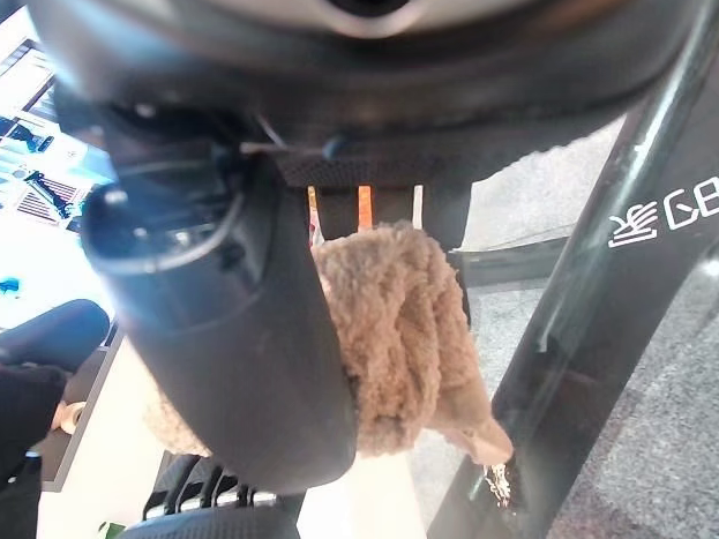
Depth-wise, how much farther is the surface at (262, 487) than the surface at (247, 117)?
0.033 m
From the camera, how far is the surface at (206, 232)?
0.046 m
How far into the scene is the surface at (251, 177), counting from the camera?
0.049 m
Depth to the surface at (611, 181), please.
0.215 m
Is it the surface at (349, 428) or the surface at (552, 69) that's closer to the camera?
the surface at (552, 69)
